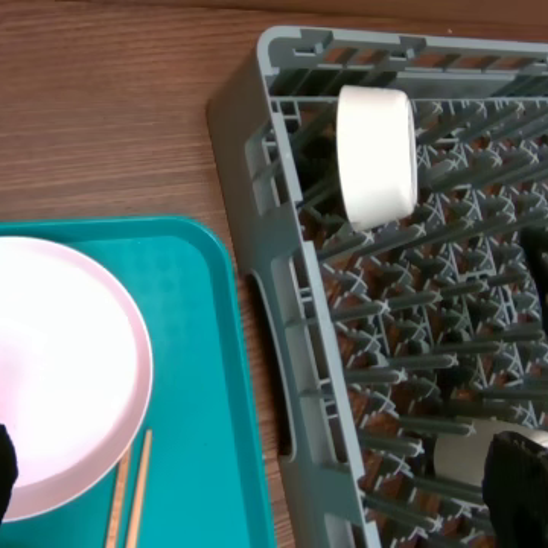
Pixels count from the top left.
Q: what move, relative to the hand itself, reaches the large teal serving tray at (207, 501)
Roughly is fine.
A: left by 3 cm, down by 25 cm, forward by 19 cm
Q: From the tips of the fingers, how far is it to the pale pink plate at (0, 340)? Roughly is fine.
A: 30 cm
